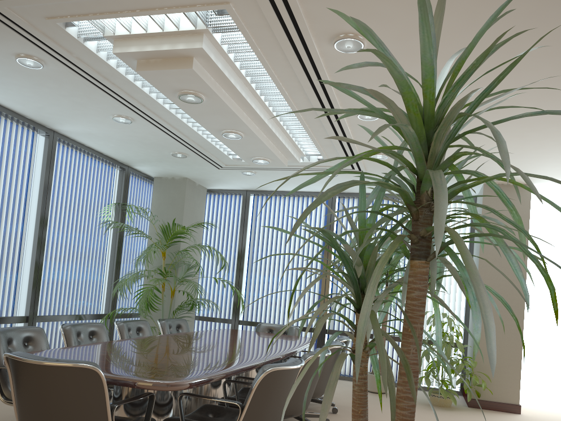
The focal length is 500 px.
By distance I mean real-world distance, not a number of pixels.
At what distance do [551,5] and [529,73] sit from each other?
863 mm

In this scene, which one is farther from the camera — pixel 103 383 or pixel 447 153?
pixel 447 153

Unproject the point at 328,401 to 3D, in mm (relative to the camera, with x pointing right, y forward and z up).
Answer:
(100, 1004, -397)

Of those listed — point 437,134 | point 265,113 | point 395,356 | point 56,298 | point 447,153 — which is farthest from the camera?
point 395,356

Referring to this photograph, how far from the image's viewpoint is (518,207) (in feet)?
22.2

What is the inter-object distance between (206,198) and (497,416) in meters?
5.83

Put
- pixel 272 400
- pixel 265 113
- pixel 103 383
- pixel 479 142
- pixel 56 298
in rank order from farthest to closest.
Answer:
pixel 56 298 > pixel 479 142 > pixel 265 113 > pixel 272 400 > pixel 103 383

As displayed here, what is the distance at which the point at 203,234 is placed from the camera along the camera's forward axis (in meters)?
9.03

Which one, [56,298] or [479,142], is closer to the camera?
[479,142]

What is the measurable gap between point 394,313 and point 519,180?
269cm

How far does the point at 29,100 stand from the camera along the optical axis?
5210 millimetres

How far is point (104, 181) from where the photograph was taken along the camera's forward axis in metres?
7.41

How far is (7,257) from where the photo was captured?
18.6 ft

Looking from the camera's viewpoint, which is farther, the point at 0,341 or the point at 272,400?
the point at 0,341

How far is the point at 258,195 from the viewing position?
886cm

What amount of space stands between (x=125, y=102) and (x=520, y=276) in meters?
4.41

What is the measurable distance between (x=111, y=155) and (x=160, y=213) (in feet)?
4.53

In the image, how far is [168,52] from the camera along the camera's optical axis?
368cm

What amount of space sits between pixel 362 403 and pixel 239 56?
10.7 feet

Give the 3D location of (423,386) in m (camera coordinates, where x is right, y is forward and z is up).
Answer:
(2.20, 7.44, -2.70)

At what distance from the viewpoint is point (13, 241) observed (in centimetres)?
571

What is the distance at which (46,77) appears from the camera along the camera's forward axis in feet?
15.1

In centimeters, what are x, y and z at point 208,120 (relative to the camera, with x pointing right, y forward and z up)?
(-67, 477, 84)
